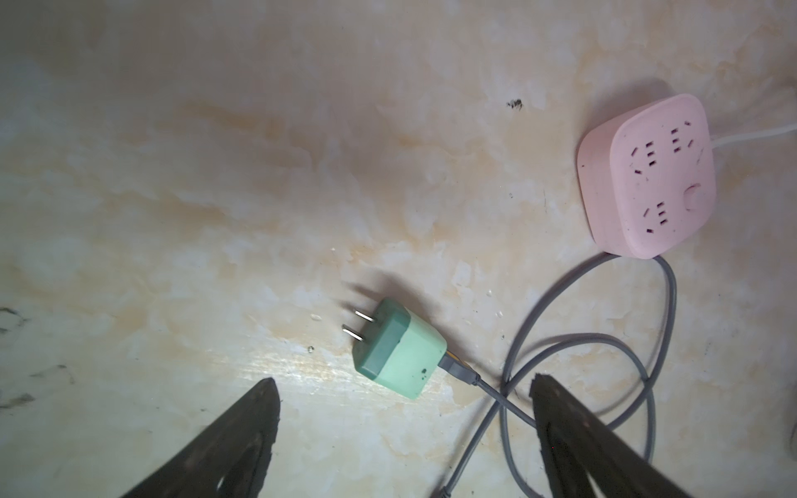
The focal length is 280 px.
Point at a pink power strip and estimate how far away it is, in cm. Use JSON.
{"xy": [646, 159], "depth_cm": 19.0}
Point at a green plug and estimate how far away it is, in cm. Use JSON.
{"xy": [399, 346], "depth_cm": 16.1}
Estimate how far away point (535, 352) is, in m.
0.222
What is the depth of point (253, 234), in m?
0.157
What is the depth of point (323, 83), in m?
0.158
